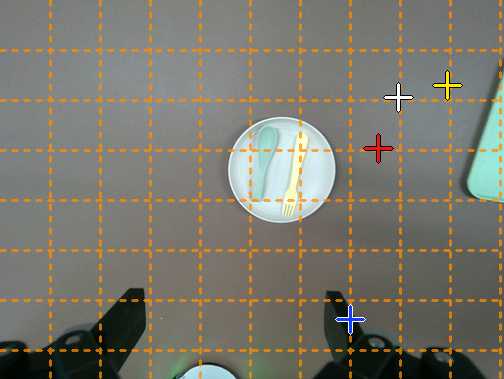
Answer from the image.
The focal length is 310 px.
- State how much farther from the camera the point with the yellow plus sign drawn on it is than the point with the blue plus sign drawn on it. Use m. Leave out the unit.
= 0.429
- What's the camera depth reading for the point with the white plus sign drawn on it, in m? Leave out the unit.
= 0.559
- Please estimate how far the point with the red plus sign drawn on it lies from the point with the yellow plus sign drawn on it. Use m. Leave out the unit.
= 0.162
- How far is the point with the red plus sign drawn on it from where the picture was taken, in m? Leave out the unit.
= 0.579
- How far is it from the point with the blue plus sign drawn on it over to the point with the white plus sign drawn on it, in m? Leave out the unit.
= 0.542
